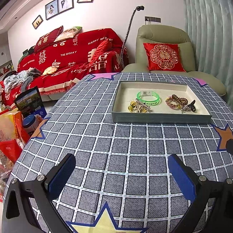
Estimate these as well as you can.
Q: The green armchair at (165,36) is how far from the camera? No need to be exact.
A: That's 1.00m.
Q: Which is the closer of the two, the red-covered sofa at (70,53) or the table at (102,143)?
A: The table, by the look of it.
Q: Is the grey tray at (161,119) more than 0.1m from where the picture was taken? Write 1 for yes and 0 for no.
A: 1
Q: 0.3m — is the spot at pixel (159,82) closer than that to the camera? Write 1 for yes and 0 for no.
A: 0
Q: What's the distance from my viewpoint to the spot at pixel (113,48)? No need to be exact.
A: I'd estimate 1.28m.
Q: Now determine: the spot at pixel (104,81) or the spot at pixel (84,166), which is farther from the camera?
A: The spot at pixel (104,81) is farther.
